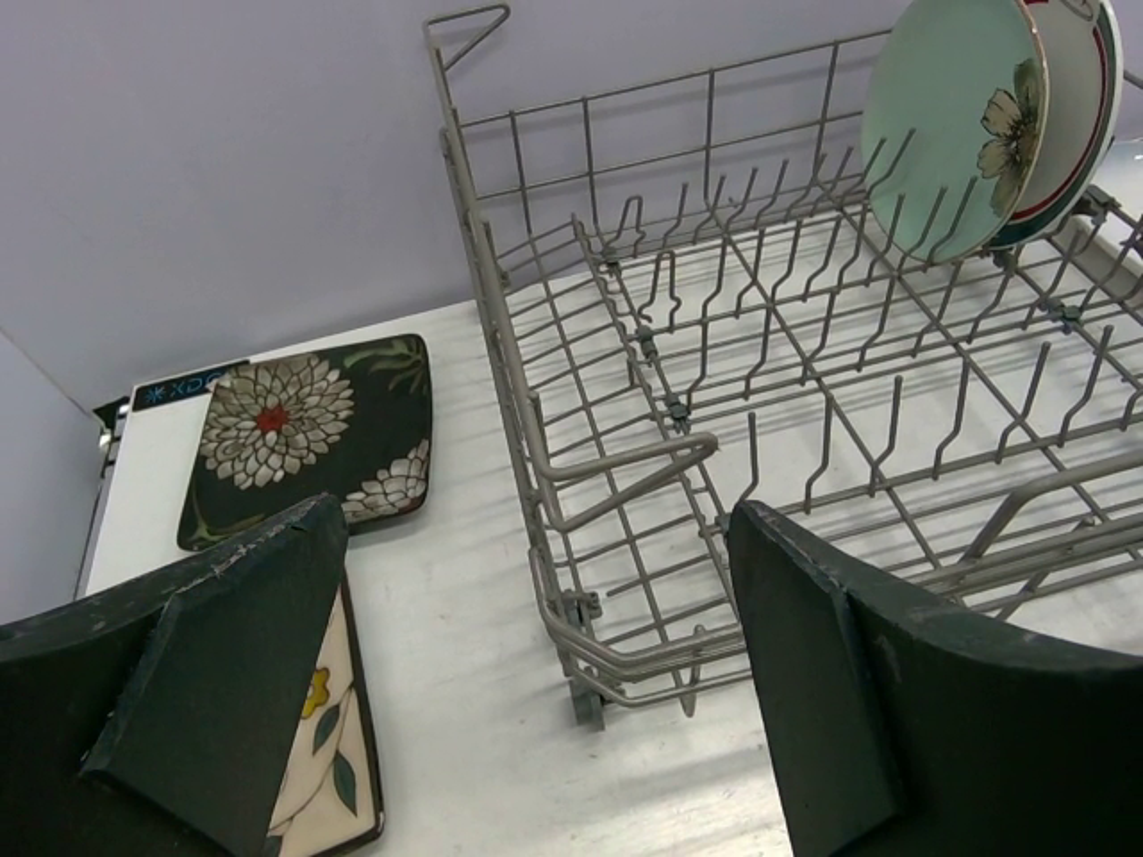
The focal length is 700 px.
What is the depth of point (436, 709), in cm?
43.3
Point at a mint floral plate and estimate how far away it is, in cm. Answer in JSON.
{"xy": [958, 81], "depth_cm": 51.1}
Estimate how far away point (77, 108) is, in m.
0.486
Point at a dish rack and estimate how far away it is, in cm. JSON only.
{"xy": [938, 418], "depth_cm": 51.1}
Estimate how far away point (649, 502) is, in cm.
49.4
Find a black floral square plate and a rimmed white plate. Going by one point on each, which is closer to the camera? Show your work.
Black floral square plate: at (334, 420), depth ≈ 58.7 cm
Rimmed white plate: at (1081, 43), depth ≈ 46.0 cm
Comparison: 46.0 < 58.7
Answer: rimmed white plate
